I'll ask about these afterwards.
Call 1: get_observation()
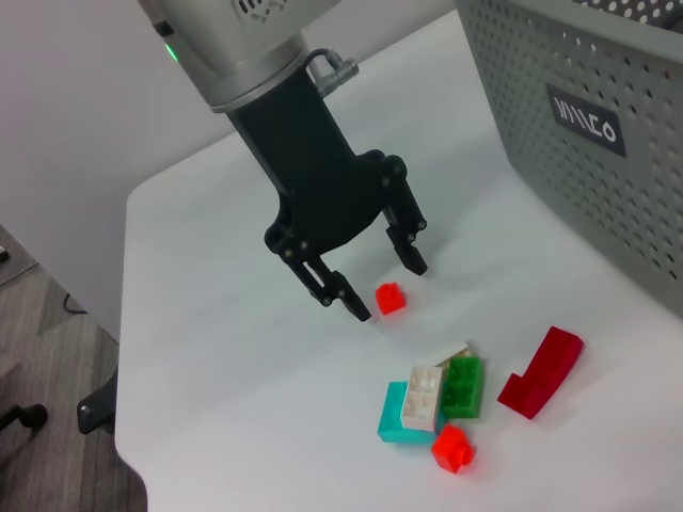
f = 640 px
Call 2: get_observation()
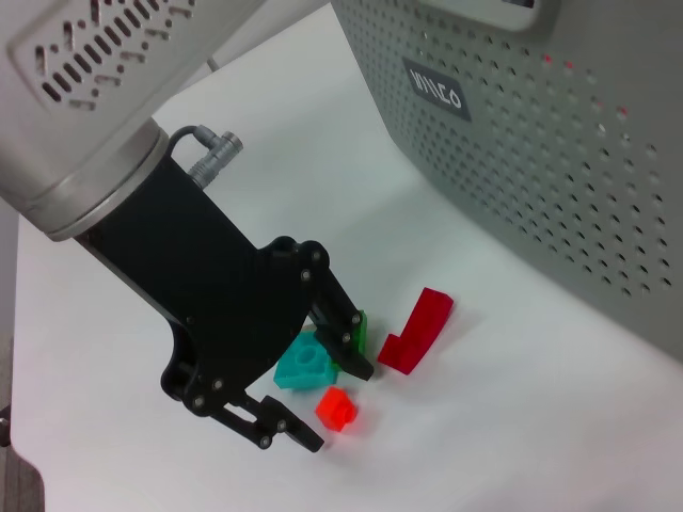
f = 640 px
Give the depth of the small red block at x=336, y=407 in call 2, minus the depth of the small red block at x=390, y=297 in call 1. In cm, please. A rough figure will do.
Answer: -8 centimetres
